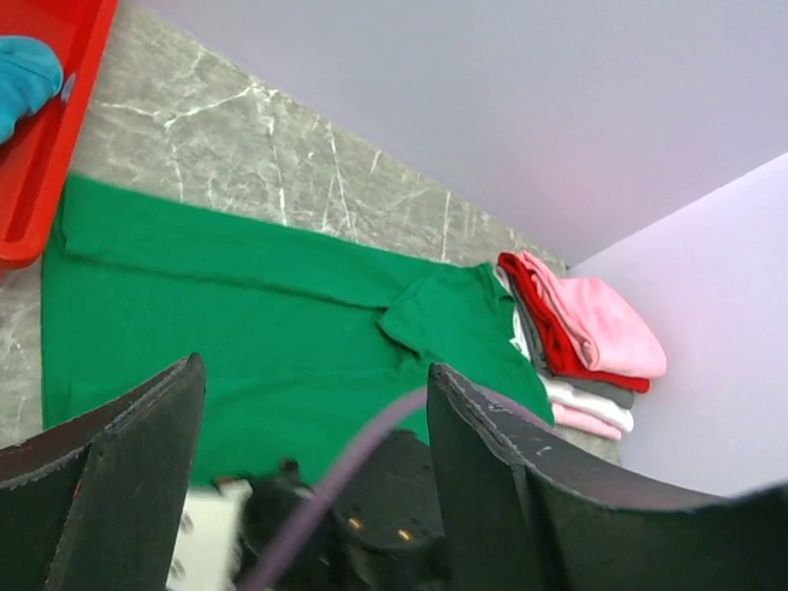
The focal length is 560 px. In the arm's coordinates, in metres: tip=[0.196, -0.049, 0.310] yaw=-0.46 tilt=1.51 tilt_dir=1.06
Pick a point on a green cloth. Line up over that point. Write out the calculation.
Green cloth: pixel (312, 328)
Going straight down, the gripper lands at: (35, 546)
Error right in the image: about 0.199 m
Error up in the image: about 0.239 m
Image right, in the arm's axes = (cos(yaw), sin(yaw)) = (cos(-0.46), sin(-0.46)) = (0.896, -0.444)
Image up, in the arm's axes = (-sin(yaw), cos(yaw)) = (0.444, 0.896)
Move = error right * image right + error up * image up = 0.199 * (0.896, -0.444) + 0.239 * (0.444, 0.896) = (0.284, 0.126) m
Target = tip + move = (0.196, -0.049) + (0.284, 0.126) = (0.480, 0.077) m
Distance to move = sqrt(0.284^2 + 0.126^2) = 0.311 m
Lined up to begin with (within 0.02 m)? 0.311 >= 0.02, so no
